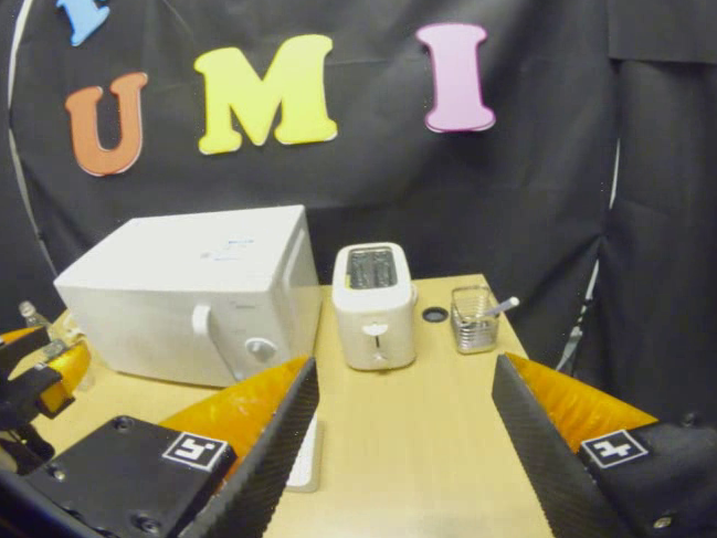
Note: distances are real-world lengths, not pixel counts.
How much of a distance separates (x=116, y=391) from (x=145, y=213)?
21.44 inches

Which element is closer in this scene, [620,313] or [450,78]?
[450,78]

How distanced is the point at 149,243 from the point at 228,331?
10.55 inches

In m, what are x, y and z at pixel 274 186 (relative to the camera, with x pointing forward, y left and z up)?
(0.864, 0.218, 0.235)

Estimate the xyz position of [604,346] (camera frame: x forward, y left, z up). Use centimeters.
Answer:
(94.4, -80.2, -32.3)

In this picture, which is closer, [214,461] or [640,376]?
[214,461]

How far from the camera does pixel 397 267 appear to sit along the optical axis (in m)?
0.638

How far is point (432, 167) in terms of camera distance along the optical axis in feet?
2.660

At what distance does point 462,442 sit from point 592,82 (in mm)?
964

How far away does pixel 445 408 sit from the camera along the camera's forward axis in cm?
51.6

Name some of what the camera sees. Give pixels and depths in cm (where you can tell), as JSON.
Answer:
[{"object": "wire utensil rack", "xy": [474, 316]}, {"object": "white toaster", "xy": [372, 306], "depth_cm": 54.3}, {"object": "table", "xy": [409, 415], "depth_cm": 51.0}, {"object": "microwave", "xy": [189, 295], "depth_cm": 44.7}]

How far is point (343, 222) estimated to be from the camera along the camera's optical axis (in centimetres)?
89.8

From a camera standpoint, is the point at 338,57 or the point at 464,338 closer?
the point at 464,338

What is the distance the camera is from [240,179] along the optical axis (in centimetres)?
85.5

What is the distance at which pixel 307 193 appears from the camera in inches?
34.12

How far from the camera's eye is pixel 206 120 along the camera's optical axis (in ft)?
2.545

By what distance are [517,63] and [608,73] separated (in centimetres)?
27.2

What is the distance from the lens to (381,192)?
33.58 inches
